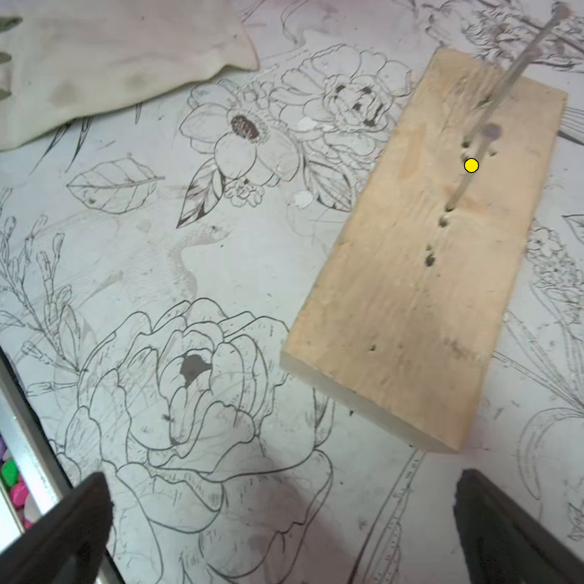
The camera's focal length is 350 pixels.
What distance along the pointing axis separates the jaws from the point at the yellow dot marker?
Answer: 0.128 m
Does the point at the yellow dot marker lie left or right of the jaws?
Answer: right
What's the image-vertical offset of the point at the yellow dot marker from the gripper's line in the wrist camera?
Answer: up 0.062 m
